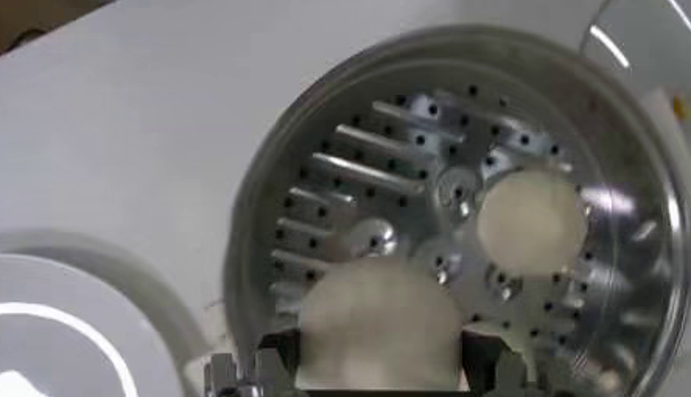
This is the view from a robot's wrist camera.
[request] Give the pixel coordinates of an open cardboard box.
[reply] No open cardboard box visible
[request] What's the distance to the basket at 631,323 from the camera position? Report lengths in centimetres.
[reply] 35.3 centimetres
[request] At what distance from the camera does the surface at 613,226 appear? Report lengths in centimetres.
[reply] 38.3 centimetres
